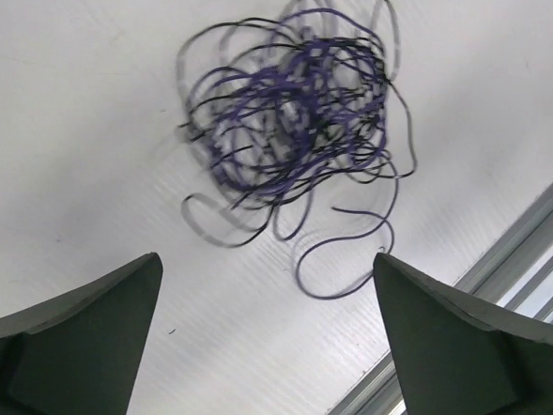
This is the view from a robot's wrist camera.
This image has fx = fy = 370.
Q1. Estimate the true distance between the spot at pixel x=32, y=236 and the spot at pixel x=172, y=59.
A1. 12.2 cm

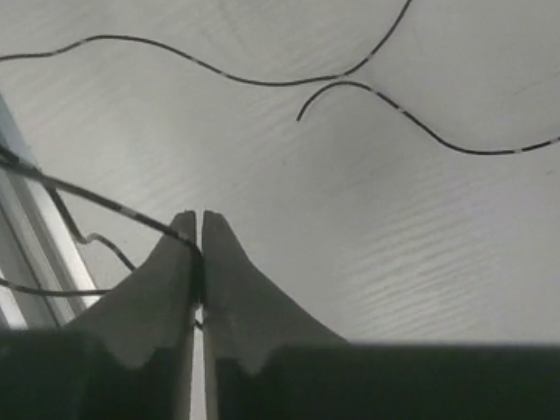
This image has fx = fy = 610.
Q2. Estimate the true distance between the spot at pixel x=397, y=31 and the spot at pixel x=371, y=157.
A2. 5.2 cm

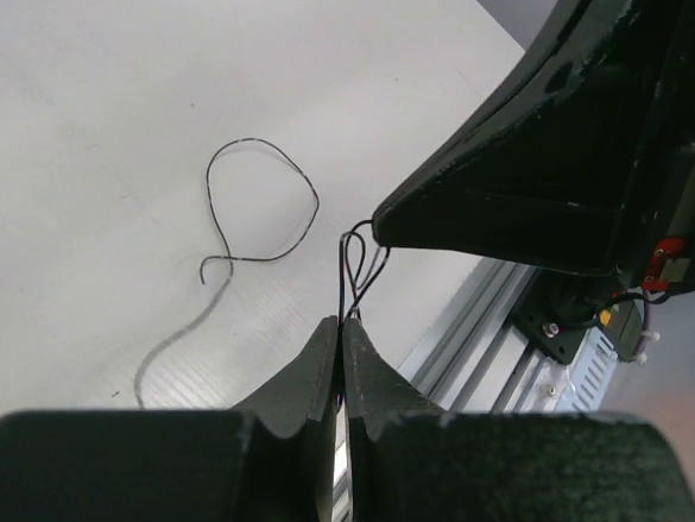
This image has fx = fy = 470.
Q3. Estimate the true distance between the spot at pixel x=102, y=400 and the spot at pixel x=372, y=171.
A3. 27.4 cm

